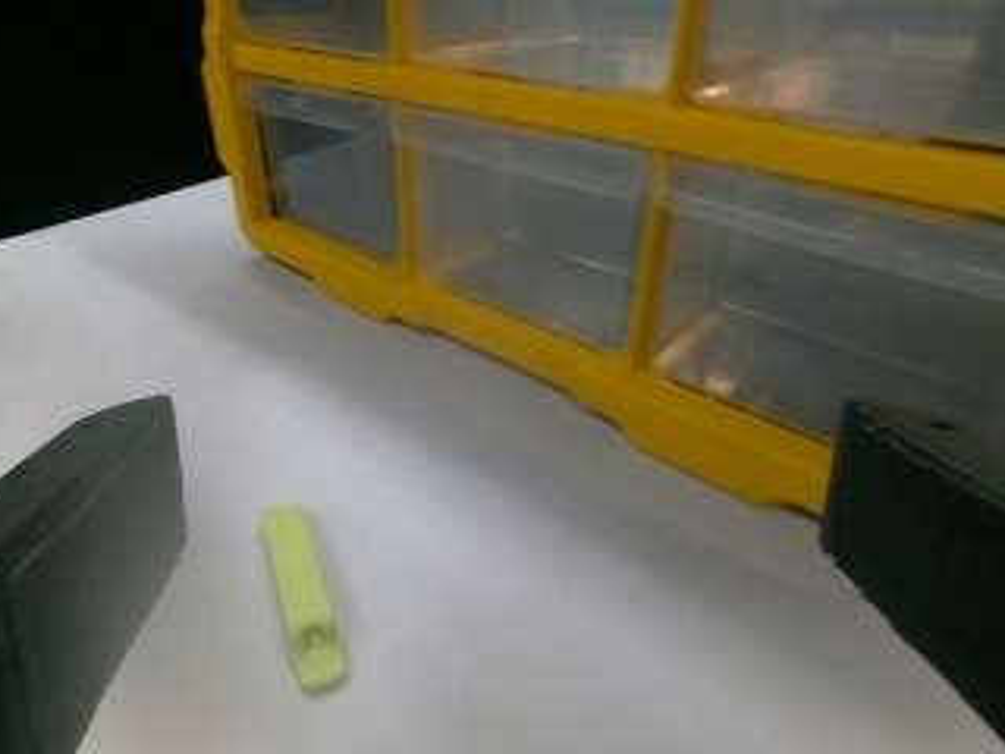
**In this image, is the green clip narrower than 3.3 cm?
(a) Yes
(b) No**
a

